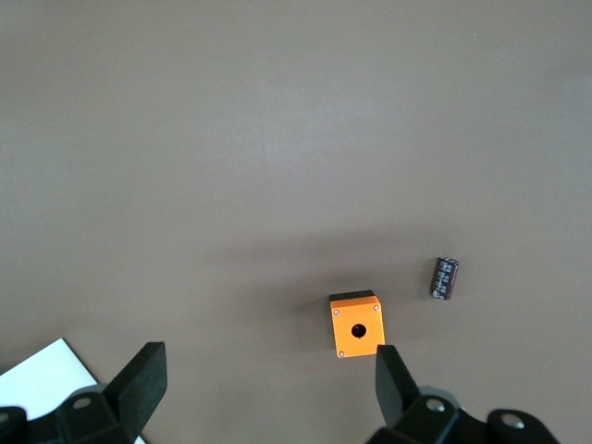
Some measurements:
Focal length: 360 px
As for the spot at pixel <393, 396> and the small black component at pixel <444, 278>, the farther away is the small black component at pixel <444, 278>.
Straight-line distance, the small black component at pixel <444, 278> to the spot at pixel <406, 232>: 0.090 meters.
The straight-line distance between the spot at pixel <247, 422> and the spot at pixel <162, 225> is 0.368 meters.
The distance from the camera to the spot at pixel <162, 225> is 0.571 meters.
Judging by eye, the spot at pixel <247, 422> is 0.616 meters from the camera.
From the viewpoint of this photo, the spot at pixel <476, 239> is 0.563 meters away.
